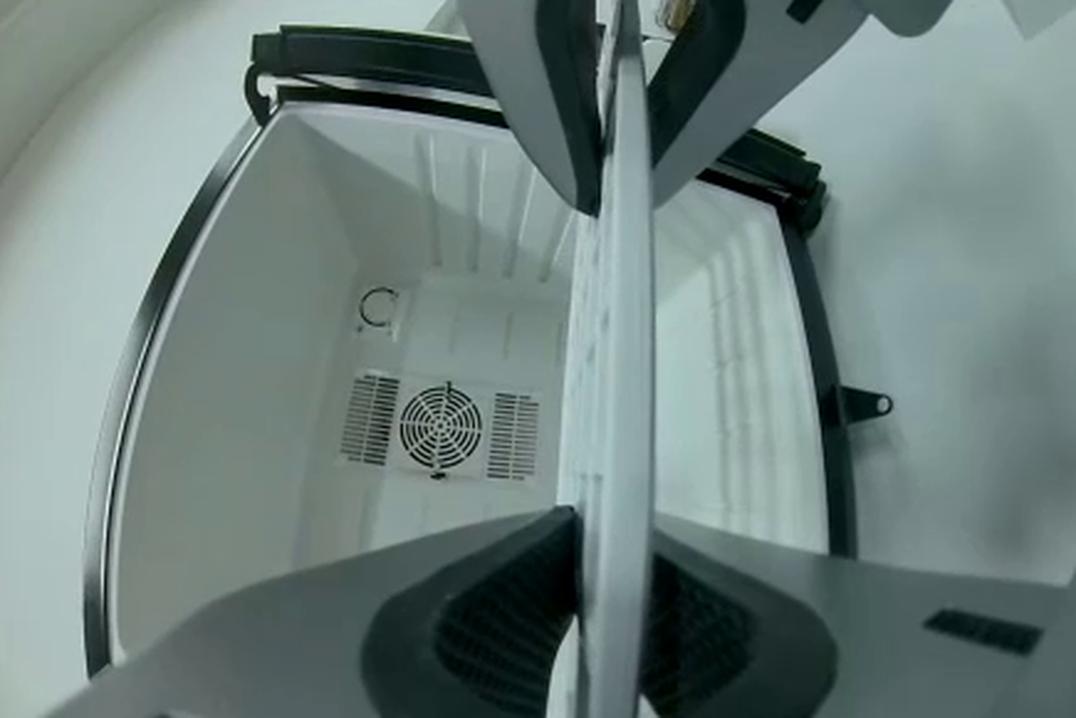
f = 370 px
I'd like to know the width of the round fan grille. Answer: Something like 8.6 centimeters.
